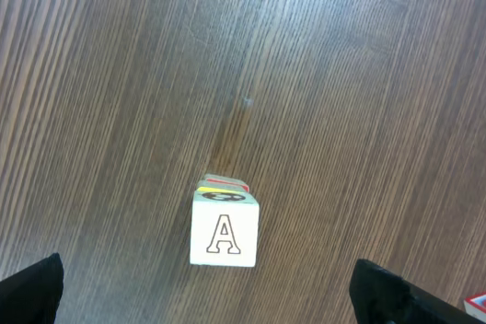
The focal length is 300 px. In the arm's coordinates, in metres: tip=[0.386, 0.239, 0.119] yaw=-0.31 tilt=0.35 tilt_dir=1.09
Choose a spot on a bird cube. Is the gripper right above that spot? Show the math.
Bird cube: at (225, 211)
Spot straight below the gripper: (201, 231)
Offset right in the picture ≈ 0.011 m
Offset up in the picture ≈ 0.010 m
Picture right, in the arm's axes = (cos(yaw), sin(yaw)) = (cos(-0.31), sin(-0.31)) = (0.952, -0.305)
Picture up, in the arm's axes = (-sin(yaw), cos(yaw)) = (0.305, 0.952)
Move = offset right × picture right + offset up × picture up = 0.011 × (0.952, -0.305) + 0.010 × (0.305, 0.952) = (0.014, 0.006) m
New position = tip + move = (0.386, 0.239) + (0.014, 0.006) = (0.400, 0.245) m
Length of the move = √(0.014² + 0.006²) = 0.015 m
Lined up (within 0.02 m)? 0.015 < 0.02, so yes
